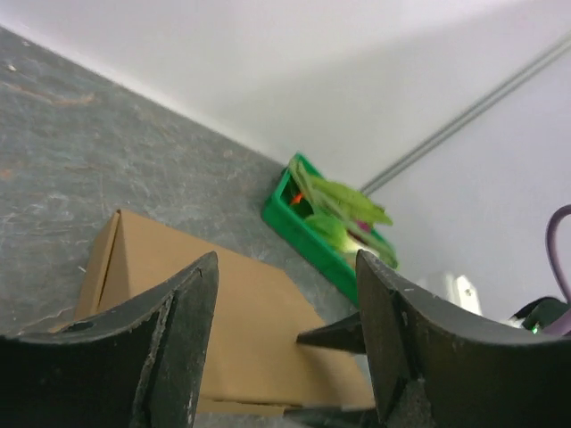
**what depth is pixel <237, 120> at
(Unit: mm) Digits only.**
778

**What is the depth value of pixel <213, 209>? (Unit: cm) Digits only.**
60.2

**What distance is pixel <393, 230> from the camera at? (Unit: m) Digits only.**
1.022

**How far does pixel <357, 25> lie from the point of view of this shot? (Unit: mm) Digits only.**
670

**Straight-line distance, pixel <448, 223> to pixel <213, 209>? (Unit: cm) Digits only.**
63.3

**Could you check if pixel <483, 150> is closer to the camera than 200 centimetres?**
Yep.

